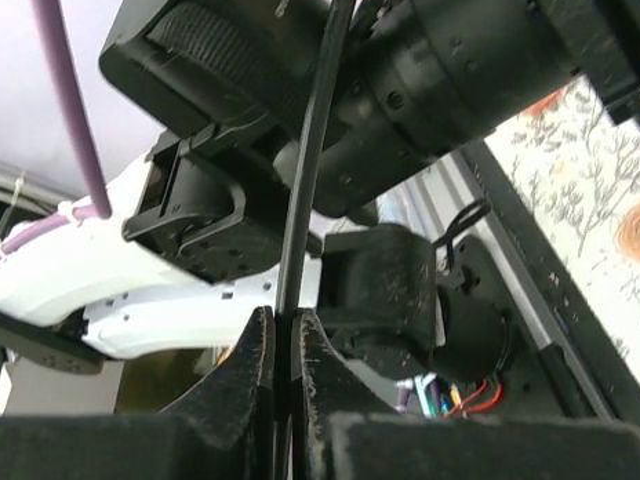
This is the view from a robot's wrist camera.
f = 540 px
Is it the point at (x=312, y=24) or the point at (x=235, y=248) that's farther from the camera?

point at (x=235, y=248)

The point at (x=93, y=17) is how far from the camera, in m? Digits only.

0.525

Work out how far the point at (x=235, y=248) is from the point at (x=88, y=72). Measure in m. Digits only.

0.425

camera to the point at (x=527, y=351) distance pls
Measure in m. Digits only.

0.372

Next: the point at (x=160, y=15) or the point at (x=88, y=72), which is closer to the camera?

point at (x=160, y=15)

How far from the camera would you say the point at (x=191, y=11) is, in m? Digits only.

0.149

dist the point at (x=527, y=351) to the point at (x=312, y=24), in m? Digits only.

0.285

